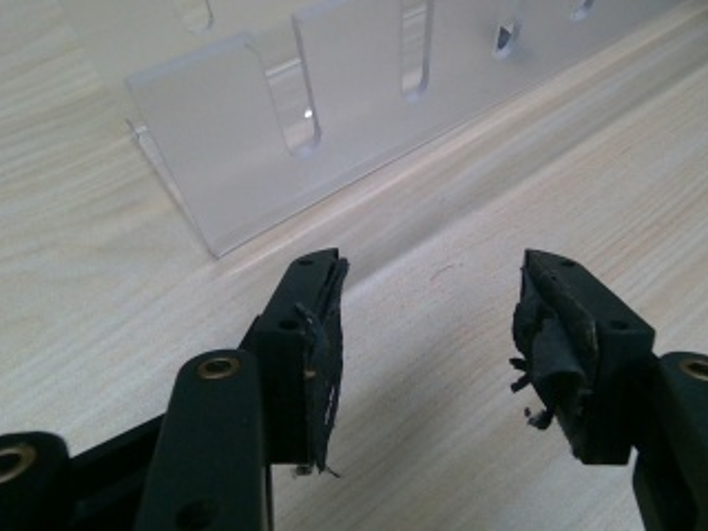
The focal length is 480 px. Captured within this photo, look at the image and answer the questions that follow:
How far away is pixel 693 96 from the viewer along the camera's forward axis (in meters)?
0.193

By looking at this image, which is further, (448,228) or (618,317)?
(448,228)

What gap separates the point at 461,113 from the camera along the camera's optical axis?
0.565ft

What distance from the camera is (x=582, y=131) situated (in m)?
0.183

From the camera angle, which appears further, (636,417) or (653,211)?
(653,211)

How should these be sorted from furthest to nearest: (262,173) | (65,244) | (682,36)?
(682,36), (65,244), (262,173)

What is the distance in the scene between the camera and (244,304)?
0.147 meters

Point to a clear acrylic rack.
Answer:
(288,133)

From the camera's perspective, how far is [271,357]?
2.94 inches

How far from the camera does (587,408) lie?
0.072 meters

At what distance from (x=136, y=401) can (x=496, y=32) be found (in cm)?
15.2

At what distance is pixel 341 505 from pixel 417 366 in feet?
0.135

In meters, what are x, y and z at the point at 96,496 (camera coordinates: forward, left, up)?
(0.064, 0.033, -0.030)

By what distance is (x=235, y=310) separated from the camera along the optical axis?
0.146m

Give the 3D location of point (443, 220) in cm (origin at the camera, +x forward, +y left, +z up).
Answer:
(16.2, -3.1, 1.6)

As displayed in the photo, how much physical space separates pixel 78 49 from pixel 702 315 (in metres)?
0.256

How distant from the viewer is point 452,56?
0.144 metres

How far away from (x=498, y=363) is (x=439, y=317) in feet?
0.072
